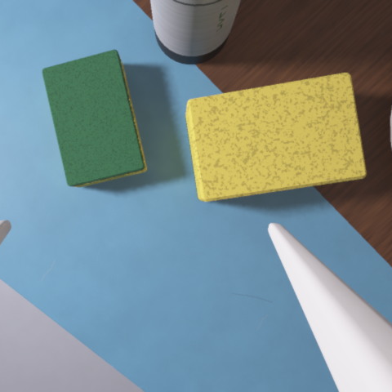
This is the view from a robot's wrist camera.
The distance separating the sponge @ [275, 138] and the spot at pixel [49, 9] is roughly 22 cm.
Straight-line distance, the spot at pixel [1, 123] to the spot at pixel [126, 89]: 12 cm.
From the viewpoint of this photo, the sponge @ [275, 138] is 21 cm away.
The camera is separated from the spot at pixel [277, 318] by 25 cm.
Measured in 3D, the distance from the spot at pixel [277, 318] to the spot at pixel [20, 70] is 30 cm.
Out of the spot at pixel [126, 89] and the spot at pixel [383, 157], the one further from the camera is the spot at pixel [383, 157].
